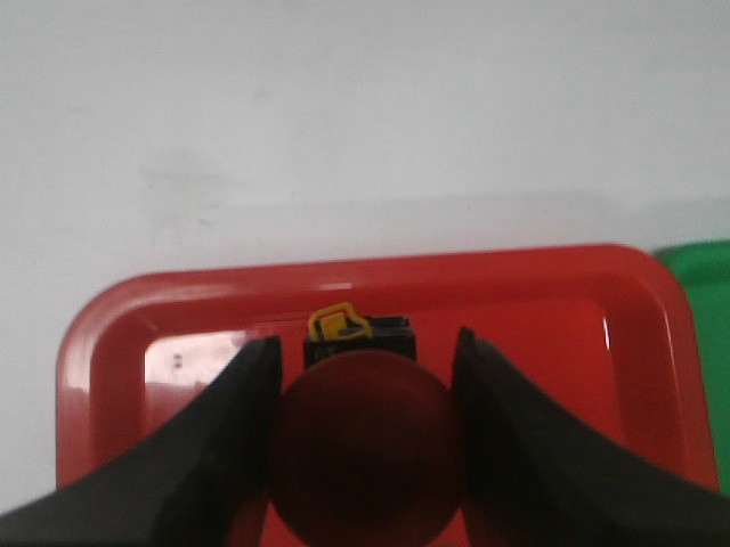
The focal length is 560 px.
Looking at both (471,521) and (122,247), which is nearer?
(471,521)

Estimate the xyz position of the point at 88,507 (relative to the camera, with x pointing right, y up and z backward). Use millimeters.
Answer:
(-31, -29, -62)

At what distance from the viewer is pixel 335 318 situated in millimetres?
135

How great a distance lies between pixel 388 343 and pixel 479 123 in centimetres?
19.4

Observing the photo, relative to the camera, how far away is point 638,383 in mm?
264

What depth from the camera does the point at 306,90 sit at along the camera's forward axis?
0.277m

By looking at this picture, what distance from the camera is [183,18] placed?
0.273 m

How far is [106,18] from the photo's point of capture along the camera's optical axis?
0.875 ft

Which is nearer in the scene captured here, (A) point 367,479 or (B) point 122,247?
(A) point 367,479

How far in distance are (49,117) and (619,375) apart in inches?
11.54

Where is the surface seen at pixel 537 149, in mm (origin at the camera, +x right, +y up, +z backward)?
(89, 51, -290)

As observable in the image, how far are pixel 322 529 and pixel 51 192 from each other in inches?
8.53

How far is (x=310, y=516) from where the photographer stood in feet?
0.319

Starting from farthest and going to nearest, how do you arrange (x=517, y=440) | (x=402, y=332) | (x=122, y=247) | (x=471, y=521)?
1. (x=122, y=247)
2. (x=402, y=332)
3. (x=471, y=521)
4. (x=517, y=440)

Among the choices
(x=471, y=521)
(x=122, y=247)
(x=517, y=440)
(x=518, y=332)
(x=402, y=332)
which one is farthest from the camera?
(x=518, y=332)

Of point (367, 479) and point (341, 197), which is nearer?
point (367, 479)

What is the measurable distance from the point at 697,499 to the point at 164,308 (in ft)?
0.648

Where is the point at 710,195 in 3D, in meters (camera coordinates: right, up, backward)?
(0.182, 0.028, -0.299)

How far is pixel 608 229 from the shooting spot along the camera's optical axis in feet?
0.943

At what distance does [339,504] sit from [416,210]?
19.0 centimetres

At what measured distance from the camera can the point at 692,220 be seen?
0.295 metres

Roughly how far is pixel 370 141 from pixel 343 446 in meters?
0.200

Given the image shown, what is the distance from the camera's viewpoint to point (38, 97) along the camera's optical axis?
0.257 metres
